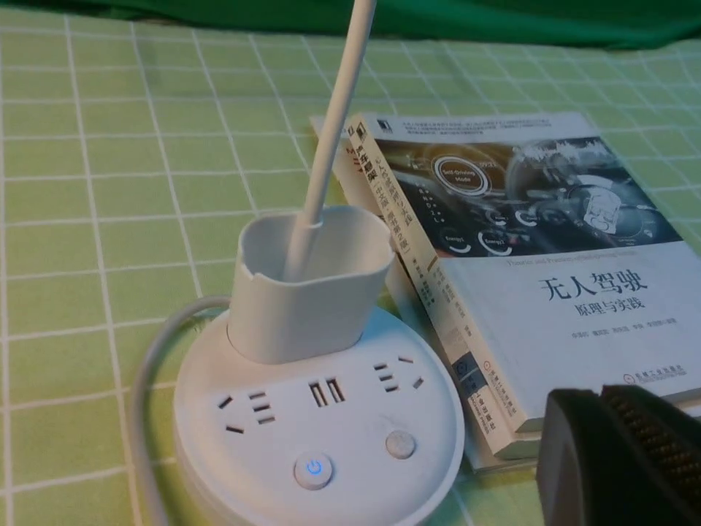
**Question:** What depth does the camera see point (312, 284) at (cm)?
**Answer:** Around 27.0 centimeters

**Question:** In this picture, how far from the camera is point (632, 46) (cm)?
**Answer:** Around 71.9 centimeters

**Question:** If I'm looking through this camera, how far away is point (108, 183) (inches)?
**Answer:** Around 16.0 inches

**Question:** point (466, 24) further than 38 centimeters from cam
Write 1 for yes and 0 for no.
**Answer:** 1

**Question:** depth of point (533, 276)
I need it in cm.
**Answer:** Around 36.6 centimeters

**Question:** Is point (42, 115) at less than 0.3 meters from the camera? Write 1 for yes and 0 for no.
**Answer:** 0

